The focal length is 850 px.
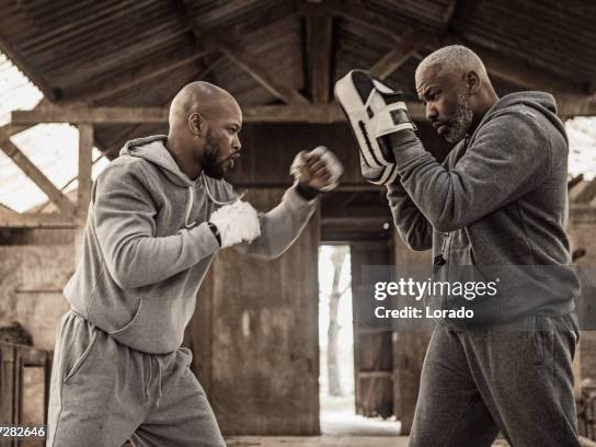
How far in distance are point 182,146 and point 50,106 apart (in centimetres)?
673

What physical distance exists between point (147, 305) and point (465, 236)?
106cm

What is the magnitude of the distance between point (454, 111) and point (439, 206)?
1.41 feet

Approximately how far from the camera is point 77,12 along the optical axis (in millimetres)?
7946

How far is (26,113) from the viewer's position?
918 cm

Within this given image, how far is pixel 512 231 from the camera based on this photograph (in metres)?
2.58

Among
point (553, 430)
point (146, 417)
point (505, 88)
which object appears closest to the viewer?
point (553, 430)

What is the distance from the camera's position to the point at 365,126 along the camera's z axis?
2722 millimetres

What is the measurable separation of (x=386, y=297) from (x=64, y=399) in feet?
4.00

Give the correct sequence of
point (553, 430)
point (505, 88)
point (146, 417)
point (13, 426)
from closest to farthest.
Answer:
point (553, 430) → point (146, 417) → point (13, 426) → point (505, 88)

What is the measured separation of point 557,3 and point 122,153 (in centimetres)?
602

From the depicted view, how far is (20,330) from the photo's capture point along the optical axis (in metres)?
12.2

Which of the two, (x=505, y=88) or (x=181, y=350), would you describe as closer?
(x=181, y=350)

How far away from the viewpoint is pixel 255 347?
11.1 m

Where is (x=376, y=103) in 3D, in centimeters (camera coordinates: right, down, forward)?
(25, -38, 272)

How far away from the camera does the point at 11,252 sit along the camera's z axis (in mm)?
12962

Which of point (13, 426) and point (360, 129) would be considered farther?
point (13, 426)

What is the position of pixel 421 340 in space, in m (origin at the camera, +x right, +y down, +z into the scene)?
(1.62, 1.53, 11.13)

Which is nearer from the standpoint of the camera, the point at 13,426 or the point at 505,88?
the point at 13,426

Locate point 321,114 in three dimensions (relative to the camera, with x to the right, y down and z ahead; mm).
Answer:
(260, -1202, 9366)

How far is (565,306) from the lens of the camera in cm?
256

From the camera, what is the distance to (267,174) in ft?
37.6

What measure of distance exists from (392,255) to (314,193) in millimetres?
9235
